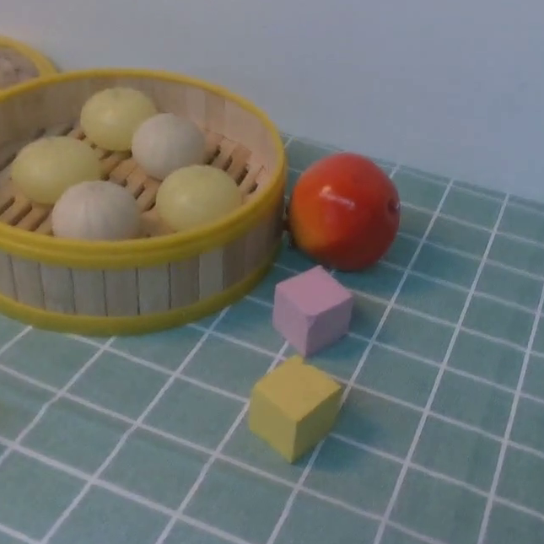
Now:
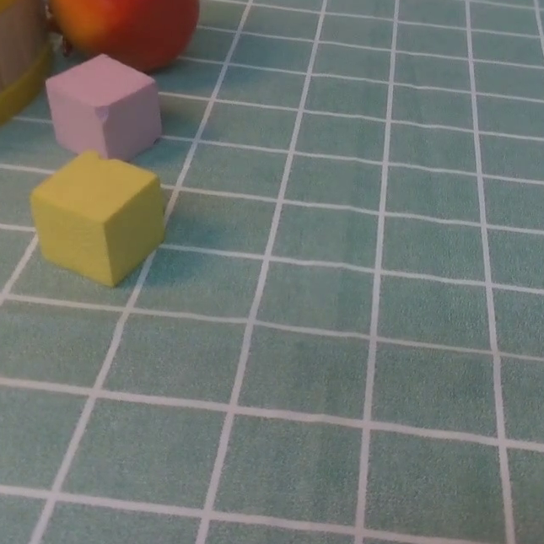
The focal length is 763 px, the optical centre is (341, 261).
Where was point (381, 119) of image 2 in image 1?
[522, 348]
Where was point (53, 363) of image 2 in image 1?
[241, 519]
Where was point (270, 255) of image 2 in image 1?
[409, 461]
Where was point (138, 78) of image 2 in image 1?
[341, 292]
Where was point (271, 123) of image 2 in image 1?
[432, 335]
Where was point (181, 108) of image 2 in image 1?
[367, 307]
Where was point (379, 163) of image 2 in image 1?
[513, 391]
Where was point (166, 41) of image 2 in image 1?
[366, 255]
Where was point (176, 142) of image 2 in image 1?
[357, 340]
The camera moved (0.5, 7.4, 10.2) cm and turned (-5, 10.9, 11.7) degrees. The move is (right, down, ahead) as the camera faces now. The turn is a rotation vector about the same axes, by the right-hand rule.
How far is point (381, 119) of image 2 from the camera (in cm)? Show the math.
Same point in image 1: (522, 348)
Lens distortion: small
Corrected for the turn = (522, 348) rotated by (5, -10.9, -11.7) degrees = (381, 257)
Parallax in y = 257 - 119 = 138 px
Pixels from centre = 257 - 261 = -4 px
Depth = (focal length * move down - pixels from centre * move ahead) / parallax = (763 * 7.4 - (-4) * 10.2) / 138 = (5646.2 - (-40.8)) / 138 = 5687 / 138 = 41.2 cm
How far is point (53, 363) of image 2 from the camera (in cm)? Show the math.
Same point in image 1: (241, 519)
Lens distortion: small
Corrected for the turn = (241, 519) rotated by (5, -10.9, -11.7) degrees = (143, 485)
Parallax in y = 485 - 363 = 122 px
Pixels from centre = 485 - 261 = 224 px
Depth = (focal length * move down - pixels from centre * move ahead) / parallax = (763 * 7.4 - 224 * 10.2) / 122 = (5646.2 - 2284.8) / 122 = 3361.4 / 122 = 27.6 cm
